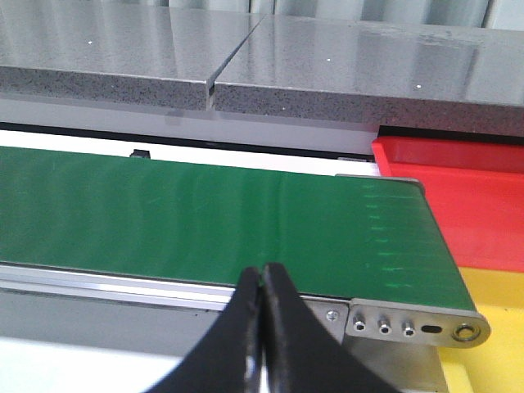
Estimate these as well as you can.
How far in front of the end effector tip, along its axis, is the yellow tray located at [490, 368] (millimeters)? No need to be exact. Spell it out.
One hundred twenty-three millimetres.
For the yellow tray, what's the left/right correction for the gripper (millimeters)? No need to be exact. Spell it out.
Right one hundred fifty-six millimetres.
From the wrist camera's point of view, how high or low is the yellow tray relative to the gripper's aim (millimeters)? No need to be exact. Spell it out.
Down one hundred forty-six millimetres.
